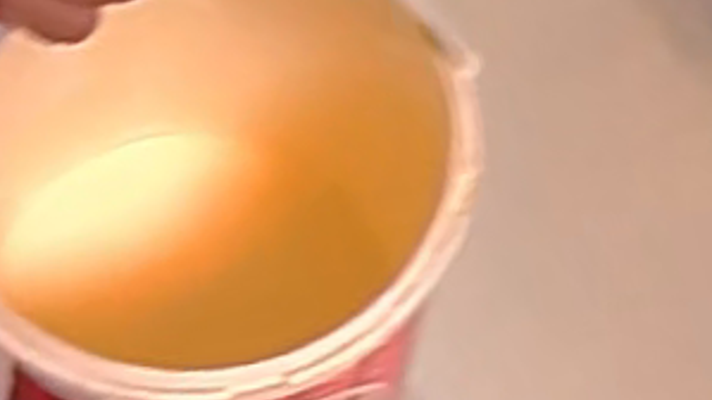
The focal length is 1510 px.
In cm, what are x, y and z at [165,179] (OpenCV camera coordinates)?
(-8.1, -0.8, 63.6)

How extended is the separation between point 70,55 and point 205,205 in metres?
0.099

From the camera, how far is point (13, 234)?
24.47 inches

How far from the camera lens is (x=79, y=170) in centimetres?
62.2

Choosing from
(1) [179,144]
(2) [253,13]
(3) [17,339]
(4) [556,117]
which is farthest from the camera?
(4) [556,117]

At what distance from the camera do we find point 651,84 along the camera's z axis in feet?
2.485

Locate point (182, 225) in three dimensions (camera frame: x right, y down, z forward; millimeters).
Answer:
(-75, 11, 645)

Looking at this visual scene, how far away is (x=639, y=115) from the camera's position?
787 mm

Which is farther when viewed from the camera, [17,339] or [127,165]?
[127,165]

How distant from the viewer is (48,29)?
388 mm

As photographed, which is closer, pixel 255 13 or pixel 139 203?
pixel 255 13

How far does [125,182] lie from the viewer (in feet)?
2.069

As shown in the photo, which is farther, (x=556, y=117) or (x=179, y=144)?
(x=556, y=117)

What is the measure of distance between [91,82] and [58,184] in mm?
50

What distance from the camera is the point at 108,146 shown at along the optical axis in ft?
2.041

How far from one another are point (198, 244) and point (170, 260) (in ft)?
0.047

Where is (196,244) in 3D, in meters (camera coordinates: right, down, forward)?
(-0.069, 0.019, 0.652)

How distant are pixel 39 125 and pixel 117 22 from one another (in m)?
0.062

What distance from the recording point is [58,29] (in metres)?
0.388

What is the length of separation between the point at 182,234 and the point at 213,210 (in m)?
0.017

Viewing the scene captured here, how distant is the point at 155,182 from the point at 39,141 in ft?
0.177

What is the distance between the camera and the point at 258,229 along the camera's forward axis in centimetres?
66.7

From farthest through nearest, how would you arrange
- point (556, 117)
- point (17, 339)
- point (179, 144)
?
point (556, 117), point (179, 144), point (17, 339)
